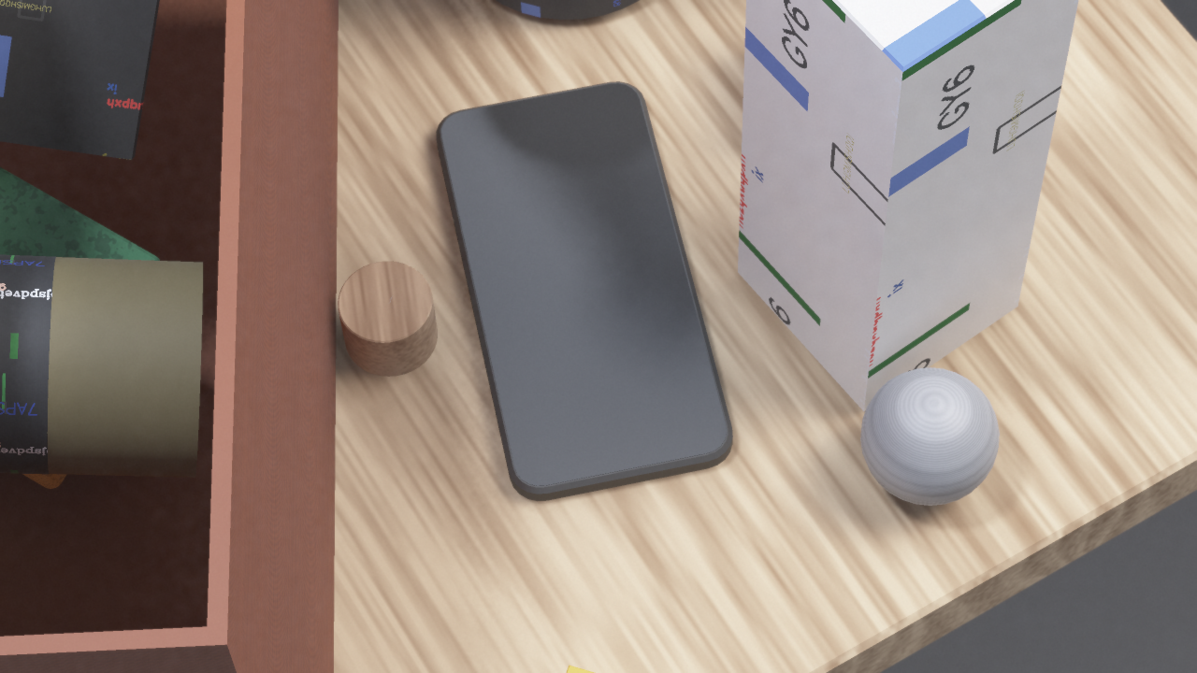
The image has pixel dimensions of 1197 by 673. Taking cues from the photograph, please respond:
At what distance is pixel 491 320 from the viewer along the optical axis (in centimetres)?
92.7

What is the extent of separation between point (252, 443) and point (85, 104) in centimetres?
16.4

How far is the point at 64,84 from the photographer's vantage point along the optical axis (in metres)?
0.82

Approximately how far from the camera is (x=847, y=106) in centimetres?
79.4

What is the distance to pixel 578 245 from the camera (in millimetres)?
940

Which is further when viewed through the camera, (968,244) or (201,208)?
(201,208)

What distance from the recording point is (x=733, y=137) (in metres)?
0.97

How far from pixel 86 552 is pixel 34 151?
0.15 m

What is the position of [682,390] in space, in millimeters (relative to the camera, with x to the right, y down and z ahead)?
(27, 17, 912)

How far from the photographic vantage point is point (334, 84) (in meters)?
0.97

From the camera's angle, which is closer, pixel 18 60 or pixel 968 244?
pixel 18 60

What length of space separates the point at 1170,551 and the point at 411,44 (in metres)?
0.84

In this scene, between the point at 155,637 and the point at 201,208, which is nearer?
the point at 155,637

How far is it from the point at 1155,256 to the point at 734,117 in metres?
0.15

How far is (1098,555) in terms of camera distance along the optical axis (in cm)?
169.0

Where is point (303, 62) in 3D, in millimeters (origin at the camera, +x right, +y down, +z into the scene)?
(-90, -84, 871)

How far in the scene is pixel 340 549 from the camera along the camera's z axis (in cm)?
89.6
